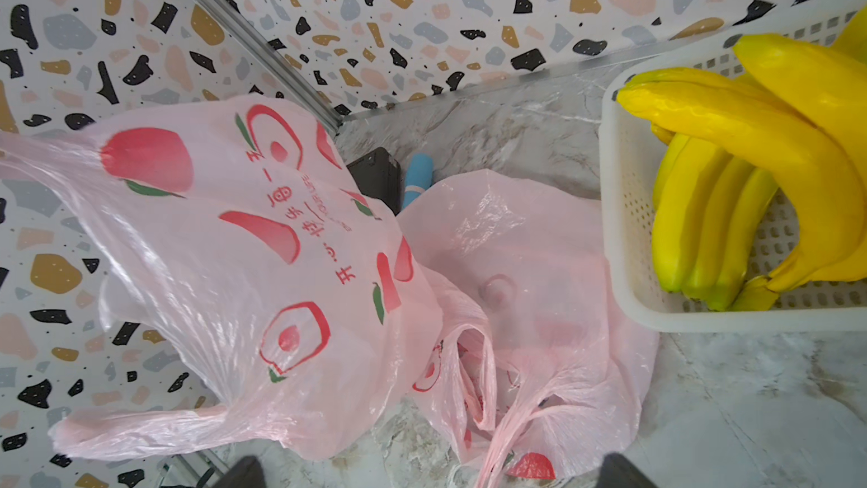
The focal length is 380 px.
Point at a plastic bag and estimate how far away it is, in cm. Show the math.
Location: (532, 385)
Edges: (451, 177), (582, 473)
Size in pixels = sqrt((582 - 451)**2 + (473 - 177)**2) = 324 px
Physical size ~ 37.0 cm
Distance from the camera = focal length * physical size / size in pixels = 380 * 37.0 / 324 = 43.4 cm
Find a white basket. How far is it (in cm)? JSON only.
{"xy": [628, 175], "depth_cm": 37.1}
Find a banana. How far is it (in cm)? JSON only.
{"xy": [688, 187], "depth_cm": 31.3}
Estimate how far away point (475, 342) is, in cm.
44.5
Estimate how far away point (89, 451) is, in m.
0.22
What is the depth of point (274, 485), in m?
0.57
